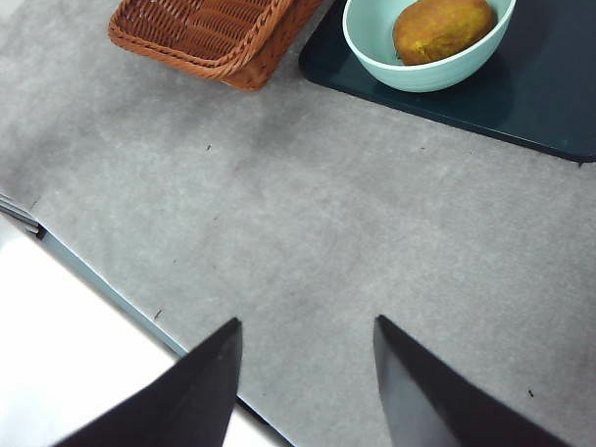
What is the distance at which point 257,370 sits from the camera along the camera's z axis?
317mm

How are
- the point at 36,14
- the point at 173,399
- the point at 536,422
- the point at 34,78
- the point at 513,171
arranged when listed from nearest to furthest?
the point at 173,399, the point at 536,422, the point at 513,171, the point at 34,78, the point at 36,14

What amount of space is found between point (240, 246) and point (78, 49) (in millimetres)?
390

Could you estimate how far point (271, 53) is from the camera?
0.400m

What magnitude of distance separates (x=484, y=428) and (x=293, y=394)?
0.810 ft

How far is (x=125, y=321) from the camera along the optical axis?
374 mm

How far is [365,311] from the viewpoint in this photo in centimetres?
30.4

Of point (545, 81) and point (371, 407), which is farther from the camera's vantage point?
point (545, 81)

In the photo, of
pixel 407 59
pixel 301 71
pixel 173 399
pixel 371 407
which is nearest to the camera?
pixel 173 399

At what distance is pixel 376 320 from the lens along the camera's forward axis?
0.120 metres

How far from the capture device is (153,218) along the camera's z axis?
410 mm

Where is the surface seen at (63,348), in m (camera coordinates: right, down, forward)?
(-0.202, 0.108, 0.386)

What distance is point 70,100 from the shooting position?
53.1 centimetres

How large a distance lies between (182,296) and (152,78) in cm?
26.1

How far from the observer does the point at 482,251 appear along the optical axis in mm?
290

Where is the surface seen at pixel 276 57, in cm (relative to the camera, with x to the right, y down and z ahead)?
(-2.0, -15.5, 41.4)

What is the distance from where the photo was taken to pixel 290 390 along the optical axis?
11.90 inches

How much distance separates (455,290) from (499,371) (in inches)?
2.11

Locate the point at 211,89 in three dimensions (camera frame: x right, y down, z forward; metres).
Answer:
(-0.087, -0.135, 0.449)

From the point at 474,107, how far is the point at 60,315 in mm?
391

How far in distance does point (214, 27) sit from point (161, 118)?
112 mm

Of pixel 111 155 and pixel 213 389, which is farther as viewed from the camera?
pixel 111 155

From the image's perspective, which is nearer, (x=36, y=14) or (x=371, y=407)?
(x=371, y=407)
